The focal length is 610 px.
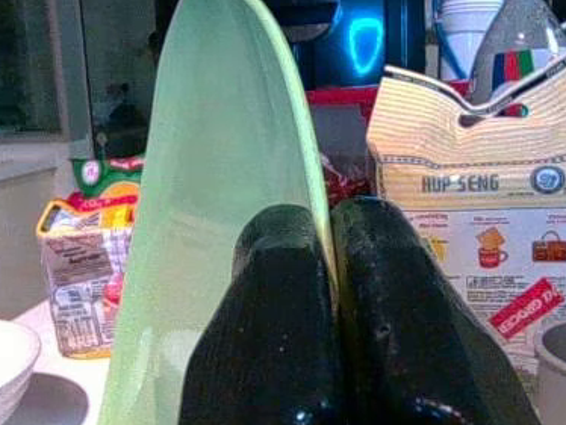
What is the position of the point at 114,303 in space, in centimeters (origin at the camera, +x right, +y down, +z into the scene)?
(-14.2, 7.6, 51.5)

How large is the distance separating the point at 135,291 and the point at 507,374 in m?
0.196

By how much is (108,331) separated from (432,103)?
326mm

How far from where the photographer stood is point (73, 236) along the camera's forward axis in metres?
0.514

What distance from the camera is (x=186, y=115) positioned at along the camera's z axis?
0.642ft

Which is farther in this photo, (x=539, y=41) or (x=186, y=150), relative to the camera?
(x=539, y=41)

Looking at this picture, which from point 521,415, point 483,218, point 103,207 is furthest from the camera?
point 103,207

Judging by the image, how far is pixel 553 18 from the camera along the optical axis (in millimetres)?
423

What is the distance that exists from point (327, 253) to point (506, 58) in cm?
38.7

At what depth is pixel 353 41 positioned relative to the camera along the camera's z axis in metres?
0.622

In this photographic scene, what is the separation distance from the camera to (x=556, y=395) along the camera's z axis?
1.031ft

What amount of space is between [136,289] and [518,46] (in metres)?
0.320

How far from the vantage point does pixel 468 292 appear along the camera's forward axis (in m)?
0.374

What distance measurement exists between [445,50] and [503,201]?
30.3cm

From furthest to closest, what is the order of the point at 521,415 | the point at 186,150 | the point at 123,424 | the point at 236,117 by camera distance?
the point at 123,424 > the point at 186,150 > the point at 236,117 > the point at 521,415

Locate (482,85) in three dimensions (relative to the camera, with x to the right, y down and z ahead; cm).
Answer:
(14.2, -9.1, 43.0)

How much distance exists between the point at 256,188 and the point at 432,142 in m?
0.241

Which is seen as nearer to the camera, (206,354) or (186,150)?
(206,354)

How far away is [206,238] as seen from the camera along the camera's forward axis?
7.97 inches

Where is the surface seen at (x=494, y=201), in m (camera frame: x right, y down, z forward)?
(0.123, -0.006, 0.355)

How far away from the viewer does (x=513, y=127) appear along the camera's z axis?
0.379 metres

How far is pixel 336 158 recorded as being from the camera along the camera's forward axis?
53.5 cm

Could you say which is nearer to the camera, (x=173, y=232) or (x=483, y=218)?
(x=173, y=232)
